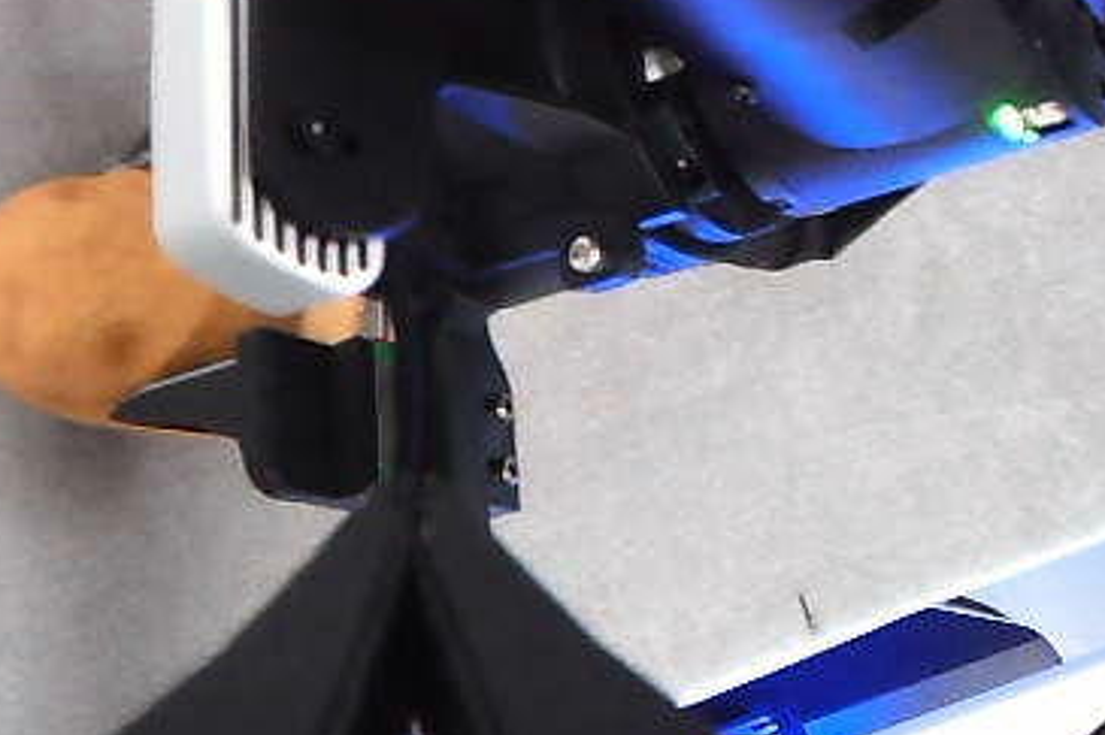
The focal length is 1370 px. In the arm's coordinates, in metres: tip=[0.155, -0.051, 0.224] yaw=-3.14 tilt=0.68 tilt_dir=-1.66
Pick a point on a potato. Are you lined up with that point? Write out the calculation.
Potato: at (59, 313)
Going straight down, the gripper lands at: (348, 656)
Error right in the picture ≈ -0.065 m
Error up in the picture ≈ 0.069 m
Picture right, in the arm's axes = (cos(yaw), sin(yaw)) = (cos(-3.14), sin(-3.14)) = (-1.000, -0.002)
Picture up, in the arm's axes = (-sin(yaw), cos(yaw)) = (0.002, -1.000)
Move = error right · picture right + error up · picture up = -0.065 · (-1.000, -0.002) + 0.069 · (0.002, -1.000) = (0.065, -0.069) m
New position = tip + move = (0.155, -0.051) + (0.065, -0.069) = (0.220, -0.120) m
Distance to move = √(0.065² + (-0.069)²) = 0.095 m
Lined up (within 0.02 m)? 0.095 ≥ 0.02, so no
